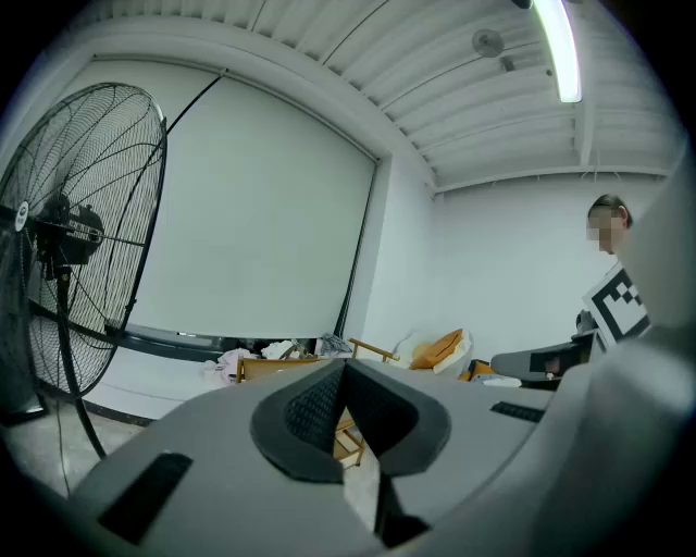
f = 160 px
Prompt: What's the distance from my viewpoint to the point at (273, 248)?
A) 157.0 cm
B) 70.4 cm
C) 105.2 cm
D) 234.5 cm
Response: C)

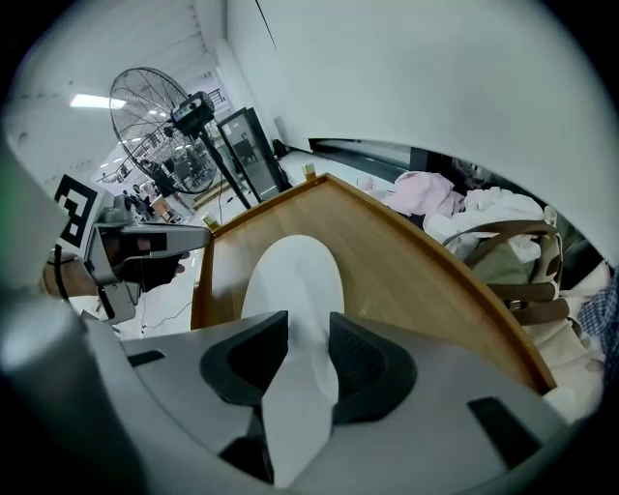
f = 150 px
Prompt: What's the distance from my viewpoint to the point at (371, 181)?
A) 29.3 cm
B) 52.5 cm
C) 16.3 cm
Response: B)

